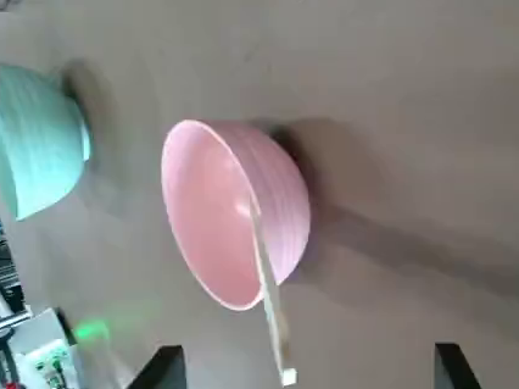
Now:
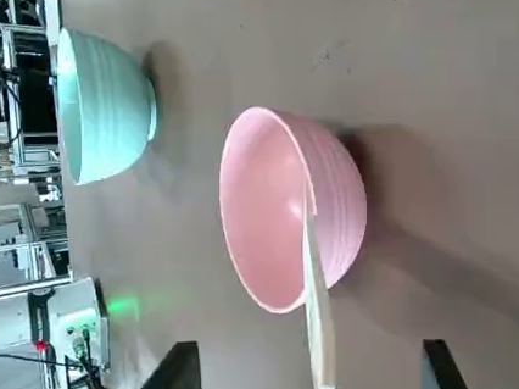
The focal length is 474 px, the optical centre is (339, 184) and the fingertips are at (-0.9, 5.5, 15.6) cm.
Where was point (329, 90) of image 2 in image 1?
[254, 92]
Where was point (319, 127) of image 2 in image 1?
[250, 130]
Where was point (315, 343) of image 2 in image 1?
[273, 331]
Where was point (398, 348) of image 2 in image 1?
[360, 322]
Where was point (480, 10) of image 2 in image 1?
[378, 2]
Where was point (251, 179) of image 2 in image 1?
[194, 188]
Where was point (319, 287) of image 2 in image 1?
[269, 279]
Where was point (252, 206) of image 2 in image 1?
[200, 214]
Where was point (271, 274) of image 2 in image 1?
[229, 275]
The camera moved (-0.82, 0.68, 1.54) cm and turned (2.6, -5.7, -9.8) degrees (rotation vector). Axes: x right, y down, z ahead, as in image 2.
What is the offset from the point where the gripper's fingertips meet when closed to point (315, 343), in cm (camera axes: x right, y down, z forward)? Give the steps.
Same point in image 1: (273, 331)
Lens distortion: small
Corrected for the turn = (273, 331) rotated by (-2.6, 5.7, 9.8) degrees = (294, 344)
Parallax in x = 294 - 315 = -21 px
Pixels from centre = 294 - 339 = -45 px
Depth = (focal length * move right - pixels from centre * move ahead) / parallax = (474 * (-0.82) - (-45) * 1.54) / (-21) = (-388.68 - (-69.3)) / (-21) = -319.38 / (-21) = 15.2 cm
Right of the camera = (x - centre x) * depth / focal length = (315 - 339) * 15.2 / 474 = -0.8 cm
Down from the camera = (y - centre y) * depth / focal length = (343 - 184) * 15.2 / 474 = 5.1 cm
Offset = (right, down, depth) - fingertips = (-0.8, 5.1, 15.2) - (-0.9, 5.5, 15.6) = (0.1, -0.4, -0.4) cm
Between the fingers? yes
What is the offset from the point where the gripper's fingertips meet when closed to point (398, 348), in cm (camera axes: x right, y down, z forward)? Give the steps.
Same point in image 1: (360, 322)
Lens distortion: small
Corrected for the turn = (360, 322) rotated by (-2.6, 5.7, 9.8) degrees = (382, 352)
Parallax in x = 382 - 398 = -16 px
Pixels from centre = 382 - 339 = 43 px
Depth = (focal length * move right - pixels from centre * move ahead) / parallax = (474 * (-0.82) - 43 * 1.54) / (-16) = (-388.68 - 66.22) / (-16) = -454.9 / (-16) = 28.4 cm
Right of the camera = (x - centre x) * depth / focal length = (398 - 339) * 28.4 / 474 = 3.5 cm
Down from the camera = (y - centre y) * depth / focal length = (348 - 184) * 28.4 / 474 = 9.8 cm
Offset = (right, down, depth) - fingertips = (3.5, 9.8, 28.4) - (-0.9, 5.5, 15.6) = (4.4, 4.3, 12.8) cm
Between the fingers? no
